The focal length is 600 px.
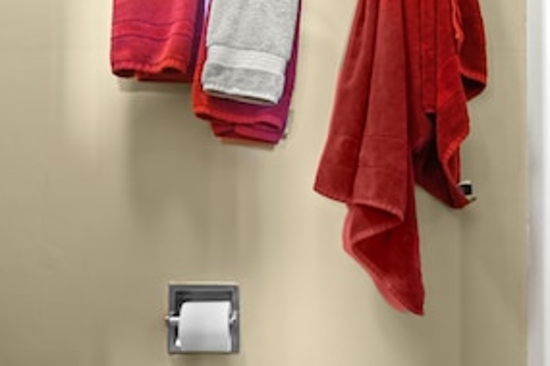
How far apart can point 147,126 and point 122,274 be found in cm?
34

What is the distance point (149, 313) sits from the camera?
134 centimetres

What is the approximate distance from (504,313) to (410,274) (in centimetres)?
31

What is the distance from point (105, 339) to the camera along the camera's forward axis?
134 centimetres

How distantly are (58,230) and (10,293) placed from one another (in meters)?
0.18

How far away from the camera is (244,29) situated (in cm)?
120

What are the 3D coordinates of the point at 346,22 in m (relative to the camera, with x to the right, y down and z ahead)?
(0.16, -0.36, 1.34)

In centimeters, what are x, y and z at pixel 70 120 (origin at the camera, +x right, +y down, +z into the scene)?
(-46, -14, 137)

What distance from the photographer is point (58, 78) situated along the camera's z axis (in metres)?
1.37

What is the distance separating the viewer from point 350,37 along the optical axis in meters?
1.26

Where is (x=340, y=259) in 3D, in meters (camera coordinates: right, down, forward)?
(0.15, 0.17, 1.33)

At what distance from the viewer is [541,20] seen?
4.18 feet

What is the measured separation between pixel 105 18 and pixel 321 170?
2.01ft

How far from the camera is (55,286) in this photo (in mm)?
1352

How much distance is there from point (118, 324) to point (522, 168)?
975 millimetres

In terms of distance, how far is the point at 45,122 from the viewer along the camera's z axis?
4.49ft

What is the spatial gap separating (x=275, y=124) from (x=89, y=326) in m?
0.62

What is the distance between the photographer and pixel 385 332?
1.32 meters
